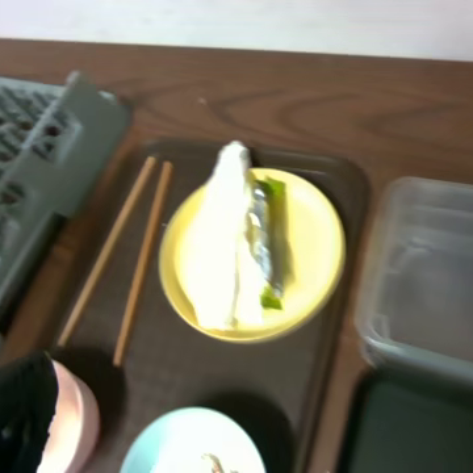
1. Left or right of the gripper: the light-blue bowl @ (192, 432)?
Left
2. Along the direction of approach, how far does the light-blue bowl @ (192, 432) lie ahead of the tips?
18.3 centimeters
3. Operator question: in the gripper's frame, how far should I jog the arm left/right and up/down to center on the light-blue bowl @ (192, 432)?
Left: 5.8 centimeters, down: 22.8 centimeters
